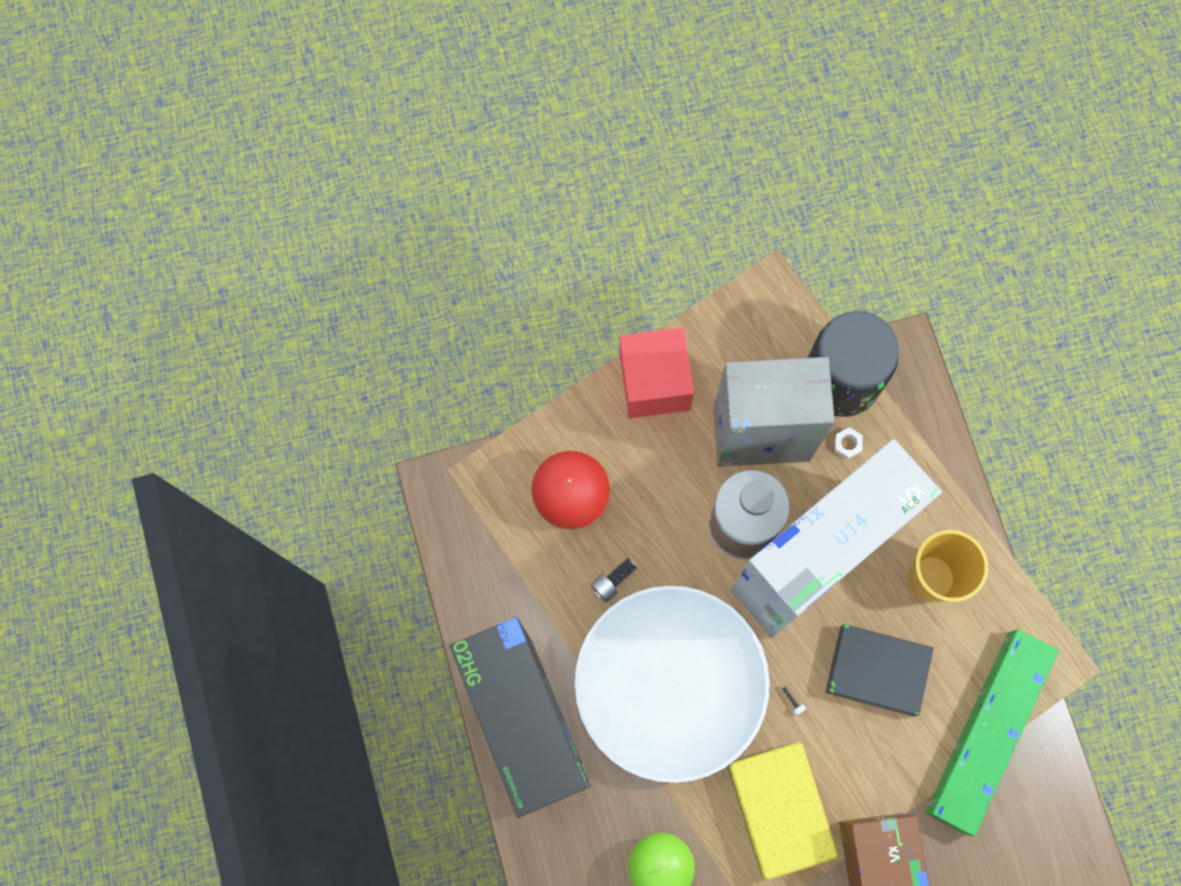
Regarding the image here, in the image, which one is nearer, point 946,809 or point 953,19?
point 946,809

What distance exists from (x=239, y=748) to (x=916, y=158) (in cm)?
137.3

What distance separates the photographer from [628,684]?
4.582 ft

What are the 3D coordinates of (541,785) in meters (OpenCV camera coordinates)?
(-0.039, 0.274, 1.162)

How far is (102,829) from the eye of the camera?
1975 mm

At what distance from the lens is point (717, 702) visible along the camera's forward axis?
1.391m

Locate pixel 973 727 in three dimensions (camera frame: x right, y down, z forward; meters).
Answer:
(0.357, 0.265, 1.350)

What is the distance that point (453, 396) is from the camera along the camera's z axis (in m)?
2.102

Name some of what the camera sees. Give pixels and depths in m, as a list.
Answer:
- box [991, 732]: 1.349 m
- bolt [612, 580]: 1.404 m

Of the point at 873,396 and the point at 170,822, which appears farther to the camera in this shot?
the point at 170,822

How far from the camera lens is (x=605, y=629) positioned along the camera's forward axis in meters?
1.387

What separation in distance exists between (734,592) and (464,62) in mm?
1141

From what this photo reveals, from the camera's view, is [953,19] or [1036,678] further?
[953,19]

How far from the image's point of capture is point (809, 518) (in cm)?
122.5

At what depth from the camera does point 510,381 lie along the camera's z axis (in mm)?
2105

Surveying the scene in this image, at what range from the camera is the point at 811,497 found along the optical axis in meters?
1.438

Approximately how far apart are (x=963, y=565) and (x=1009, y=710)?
140mm

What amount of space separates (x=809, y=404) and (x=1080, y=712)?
940 mm
